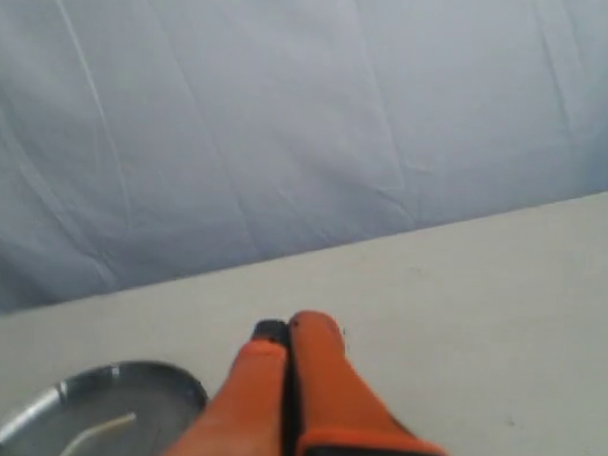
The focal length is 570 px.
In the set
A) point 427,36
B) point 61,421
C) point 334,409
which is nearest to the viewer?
point 334,409

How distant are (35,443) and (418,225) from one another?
1.834 ft

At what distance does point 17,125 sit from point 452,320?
0.66m

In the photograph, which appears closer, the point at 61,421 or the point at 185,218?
the point at 61,421

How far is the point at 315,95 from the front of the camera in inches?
29.61

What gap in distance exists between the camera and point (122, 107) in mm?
784

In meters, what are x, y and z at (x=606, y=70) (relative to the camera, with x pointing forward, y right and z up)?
(0.720, 0.374, 0.196)

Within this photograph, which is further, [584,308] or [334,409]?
[584,308]

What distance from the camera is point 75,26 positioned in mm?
728

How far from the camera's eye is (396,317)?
584 millimetres

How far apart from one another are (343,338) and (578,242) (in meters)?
0.27

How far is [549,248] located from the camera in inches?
24.37

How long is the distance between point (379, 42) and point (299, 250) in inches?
13.06

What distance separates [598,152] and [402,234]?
29.2cm

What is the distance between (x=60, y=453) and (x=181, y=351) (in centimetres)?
15.3

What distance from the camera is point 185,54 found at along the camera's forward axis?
28.96 inches

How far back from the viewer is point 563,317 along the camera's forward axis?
1.718ft

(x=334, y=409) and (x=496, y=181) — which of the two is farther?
(x=496, y=181)

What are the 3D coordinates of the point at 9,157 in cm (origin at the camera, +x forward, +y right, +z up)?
(85.1, -44.4, 10.6)

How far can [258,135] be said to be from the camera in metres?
0.79

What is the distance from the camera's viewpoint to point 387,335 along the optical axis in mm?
564

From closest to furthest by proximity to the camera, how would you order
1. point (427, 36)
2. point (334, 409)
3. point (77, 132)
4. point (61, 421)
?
point (334, 409) → point (61, 421) → point (427, 36) → point (77, 132)

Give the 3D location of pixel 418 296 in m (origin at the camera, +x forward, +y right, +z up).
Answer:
(0.605, 0.120, -0.072)
